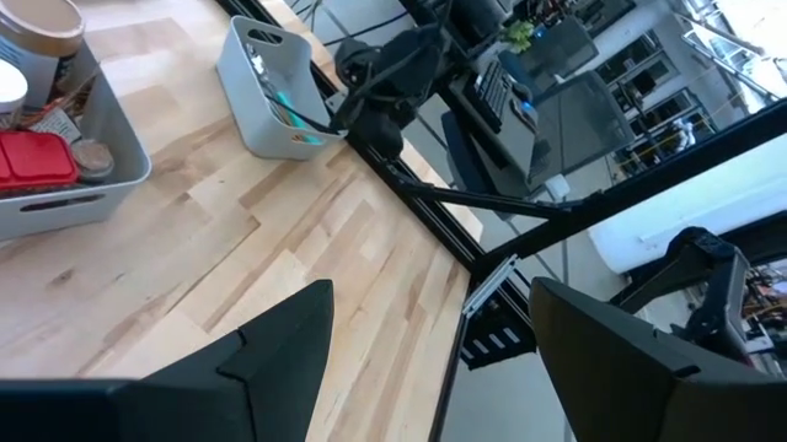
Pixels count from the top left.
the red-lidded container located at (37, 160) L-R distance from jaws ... 28.4 cm left.
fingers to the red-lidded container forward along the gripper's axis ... 20.1 cm.
